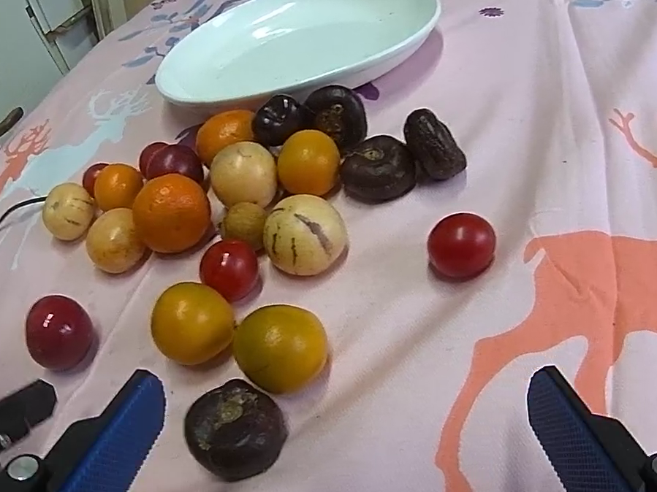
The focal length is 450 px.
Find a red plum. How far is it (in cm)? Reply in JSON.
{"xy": [59, 332], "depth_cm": 19.7}
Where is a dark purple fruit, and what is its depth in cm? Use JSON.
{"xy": [234, 428], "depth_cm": 15.6}
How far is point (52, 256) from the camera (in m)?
0.28
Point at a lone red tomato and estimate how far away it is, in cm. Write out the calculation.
Pixel: (461, 245)
Opposite edges: (461, 212), (461, 282)
Apparent size = 282 - 212 = 70 px
Physical size ≈ 3.1 cm
Distance from the camera = focal length × physical size / apparent size = 450 × 3.1 / 70 = 19.9 cm
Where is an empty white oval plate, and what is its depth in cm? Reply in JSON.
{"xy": [302, 39], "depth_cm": 40.0}
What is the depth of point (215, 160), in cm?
24.3
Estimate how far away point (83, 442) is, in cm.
7.3
